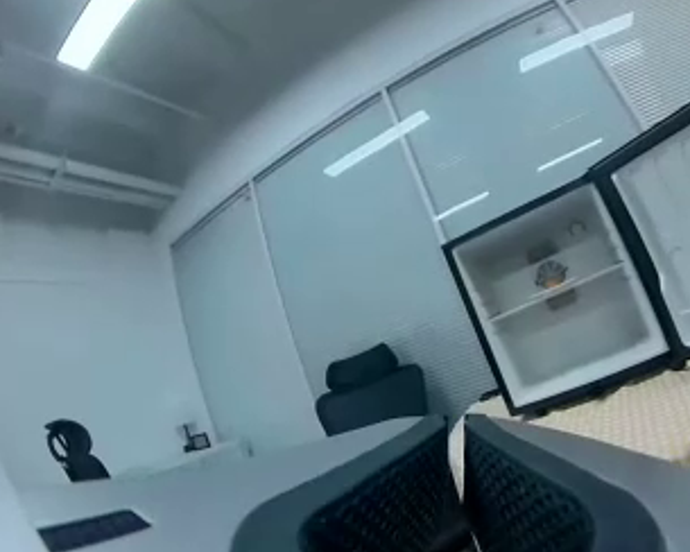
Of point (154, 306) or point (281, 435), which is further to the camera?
point (154, 306)

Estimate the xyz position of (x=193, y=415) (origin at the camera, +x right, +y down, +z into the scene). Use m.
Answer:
(-1.228, 1.080, 2.696)

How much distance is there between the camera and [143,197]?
109.93 inches

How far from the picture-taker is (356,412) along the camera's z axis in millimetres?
1517

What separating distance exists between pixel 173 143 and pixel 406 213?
247.8 cm

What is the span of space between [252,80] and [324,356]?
2040mm

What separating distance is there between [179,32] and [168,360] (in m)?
2.457

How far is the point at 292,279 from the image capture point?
83.38 inches

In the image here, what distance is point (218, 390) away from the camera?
258.2cm

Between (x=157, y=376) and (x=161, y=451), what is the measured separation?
0.549m

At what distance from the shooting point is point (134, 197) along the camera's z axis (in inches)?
107.65

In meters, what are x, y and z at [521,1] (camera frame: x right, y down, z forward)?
(0.836, -1.478, 1.327)

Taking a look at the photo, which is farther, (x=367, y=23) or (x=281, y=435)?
(x=281, y=435)

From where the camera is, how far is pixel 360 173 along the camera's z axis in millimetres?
1866

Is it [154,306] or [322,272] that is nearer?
[322,272]

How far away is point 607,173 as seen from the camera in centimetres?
52.8

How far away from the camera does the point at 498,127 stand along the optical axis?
4.675 ft
